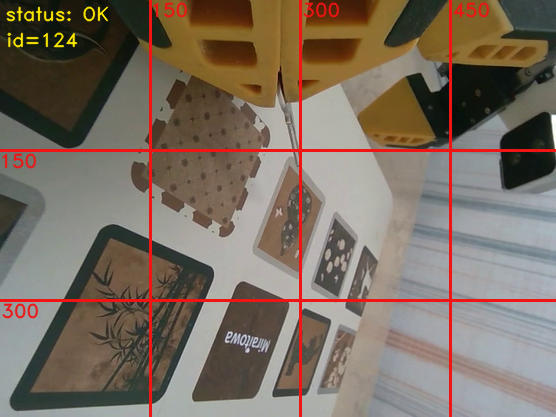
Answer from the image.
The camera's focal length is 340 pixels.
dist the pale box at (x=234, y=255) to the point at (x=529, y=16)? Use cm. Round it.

Approx. 17 cm

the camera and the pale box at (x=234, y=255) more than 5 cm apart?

Yes

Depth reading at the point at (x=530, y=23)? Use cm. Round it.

Approx. 16 cm

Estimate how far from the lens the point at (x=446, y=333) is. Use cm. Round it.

Approx. 64 cm

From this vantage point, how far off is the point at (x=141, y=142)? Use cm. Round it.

Approx. 8 cm

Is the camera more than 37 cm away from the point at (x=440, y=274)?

Yes

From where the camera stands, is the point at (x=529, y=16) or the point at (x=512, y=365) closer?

The point at (x=529, y=16)

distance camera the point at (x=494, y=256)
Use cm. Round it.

Approx. 63 cm

